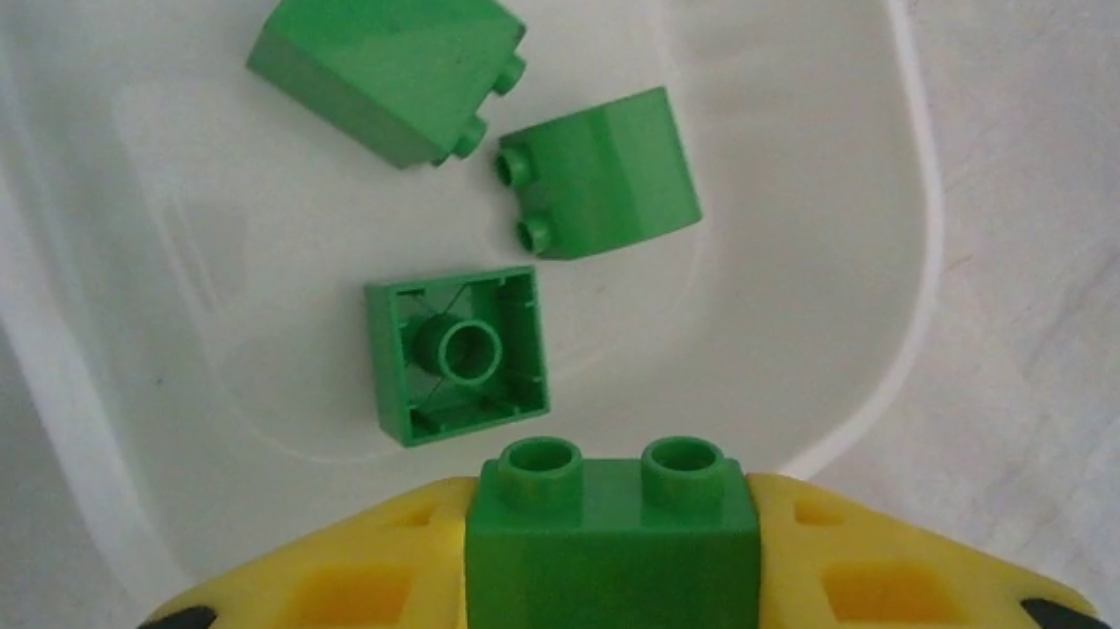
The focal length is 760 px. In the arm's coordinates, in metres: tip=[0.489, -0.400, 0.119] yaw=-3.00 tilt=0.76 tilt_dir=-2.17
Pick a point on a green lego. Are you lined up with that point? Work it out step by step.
Green lego: at (383, 39)
Where the gripper would land, going straight down: (613, 522)
Gap right in the picture ≈ -0.014 m
Gap up in the picture ≈ 0.074 m
Picture right, in the arm's axes = (cos(yaw), sin(yaw)) = (cos(-3.00), sin(-3.00)) = (-0.990, -0.141)
Picture up, in the arm's axes = (-sin(yaw), cos(yaw)) = (0.141, -0.990)
Move = gap right * picture right + gap up * picture up = -0.014 * (-0.990, -0.141) + 0.074 * (0.141, -0.990) = (0.024, -0.071) m
Target = tip + move = (0.489, -0.400) + (0.024, -0.071) = (0.513, -0.471) m
Length of the move = sqrt(0.024^2 + (-0.071)^2) = 0.075 m
Lined up (within 0.02 m)? 0.075 >= 0.02, so no
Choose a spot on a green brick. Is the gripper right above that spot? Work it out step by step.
Green brick: at (456, 350)
Where the gripper would land, going straight down: (613, 522)
Gap right in the picture ≈ 0.007 m, after correcting for the viewing angle (in raw pixels, the point is left of the landing spot)
Gap up in the picture ≈ 0.017 m
Picture right, in the arm's axes = (cos(yaw), sin(yaw)) = (cos(-3.00), sin(-3.00)) = (-0.990, -0.141)
Picture up, in the arm's axes = (-sin(yaw), cos(yaw)) = (0.141, -0.990)
Move = gap right * picture right + gap up * picture up = 0.007 * (-0.990, -0.141) + 0.017 * (0.141, -0.990) = (-0.005, -0.018) m
Target = tip + move = (0.489, -0.400) + (-0.005, -0.018) = (0.484, -0.418) m
Length of the move = sqrt((-0.005)^2 + (-0.018)^2) = 0.019 m
Lined up (within 0.02 m)? 0.019 < 0.02, so yes
